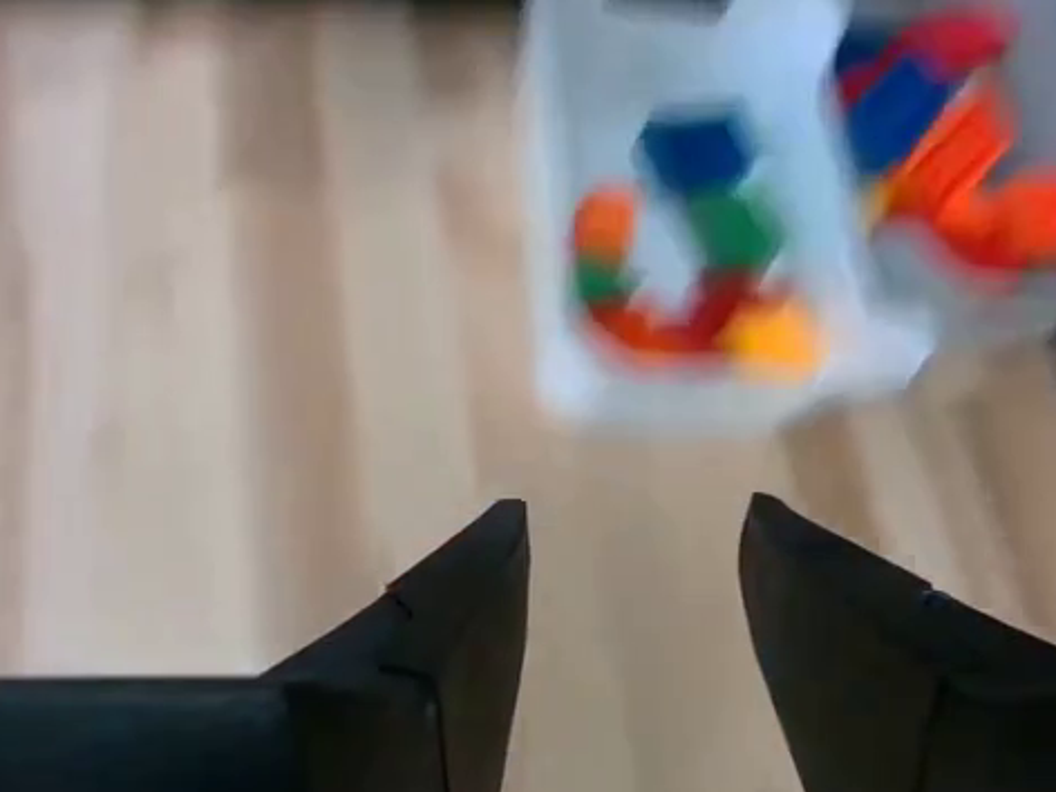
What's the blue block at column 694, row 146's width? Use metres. around 0.051 metres
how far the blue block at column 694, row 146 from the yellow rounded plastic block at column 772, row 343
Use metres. around 0.104 metres
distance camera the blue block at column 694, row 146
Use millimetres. around 343 millimetres
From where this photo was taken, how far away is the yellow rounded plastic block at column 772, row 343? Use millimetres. around 317 millimetres
